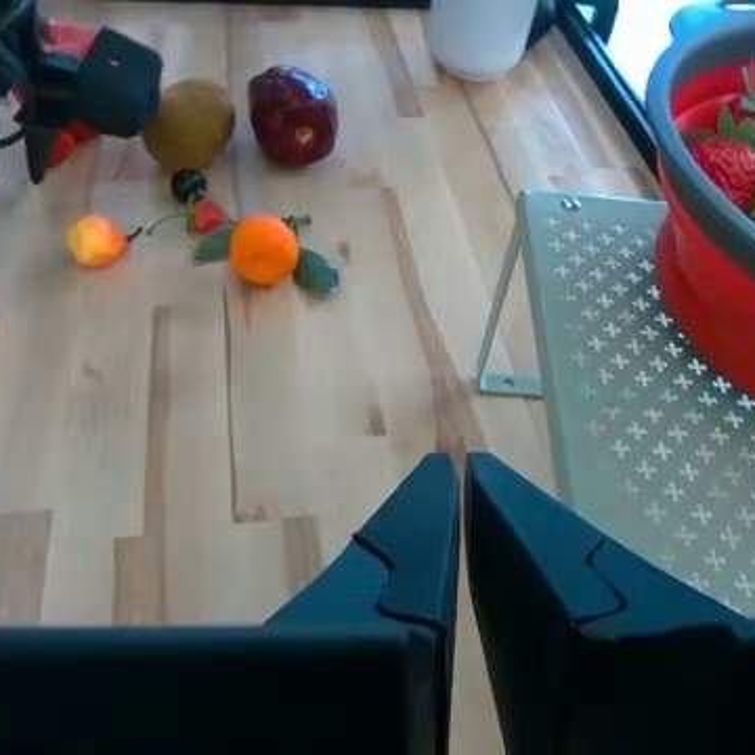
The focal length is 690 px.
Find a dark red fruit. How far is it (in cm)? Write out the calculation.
Pixel: (294, 112)
Edge pixels: (292, 68), (292, 164)
Size in pixels = 164 − 68 = 96 px
Real size ≈ 6.8 cm
Depth = focal length × real size / size in pixels = 690 × 6.8 / 96 = 48.9 cm
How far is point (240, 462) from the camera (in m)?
0.368
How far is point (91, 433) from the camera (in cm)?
36.8
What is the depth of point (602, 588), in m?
0.063
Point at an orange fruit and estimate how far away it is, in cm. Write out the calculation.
Pixel: (267, 248)
Edge pixels: (229, 251), (298, 251)
Size in pixels = 298 − 229 = 69 px
Real size ≈ 4.3 cm
Depth = focal length × real size / size in pixels = 690 × 4.3 / 69 = 43.0 cm
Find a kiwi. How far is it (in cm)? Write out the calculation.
Pixel: (187, 135)
Edge pixels: (169, 173), (212, 82)
Size in pixels = √((212 − 169)² + (173 − 82)²) = 101 px
Real size ≈ 7.2 cm
Depth = focal length × real size / size in pixels = 690 × 7.2 / 101 = 49.2 cm
